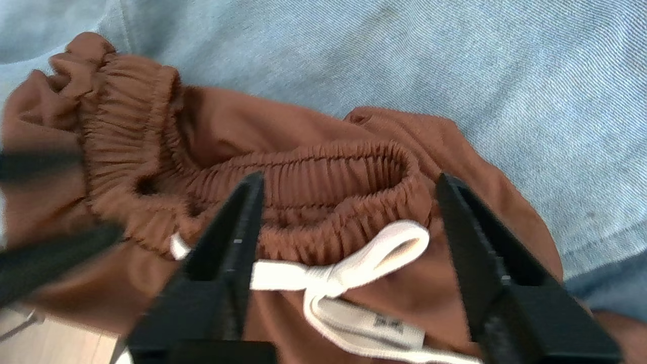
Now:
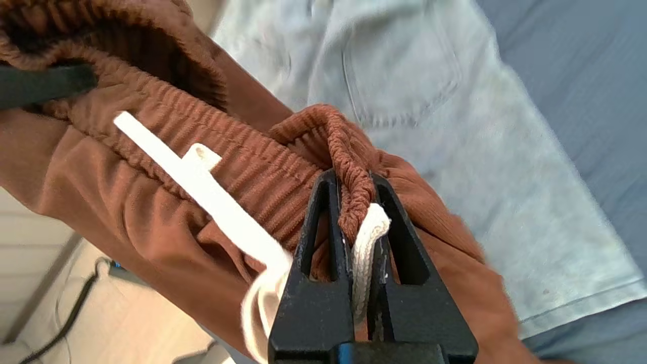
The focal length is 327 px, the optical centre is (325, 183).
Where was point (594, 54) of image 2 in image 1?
out of view
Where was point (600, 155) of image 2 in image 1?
out of view
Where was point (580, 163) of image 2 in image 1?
out of view
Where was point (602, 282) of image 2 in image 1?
out of view
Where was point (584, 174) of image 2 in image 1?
out of view
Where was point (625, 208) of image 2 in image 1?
out of view
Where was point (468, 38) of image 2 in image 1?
out of view
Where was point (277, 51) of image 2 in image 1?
out of view
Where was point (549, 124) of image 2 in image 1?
out of view
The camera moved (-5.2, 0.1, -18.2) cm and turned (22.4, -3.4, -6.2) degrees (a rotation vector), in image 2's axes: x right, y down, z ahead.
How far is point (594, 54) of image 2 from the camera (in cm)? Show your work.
In image 1: out of view, so can't triangulate
Depth by eye ~ 30.0 cm
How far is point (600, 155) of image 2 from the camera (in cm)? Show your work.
In image 1: out of view, so can't triangulate
Depth by eye ~ 28.6 cm
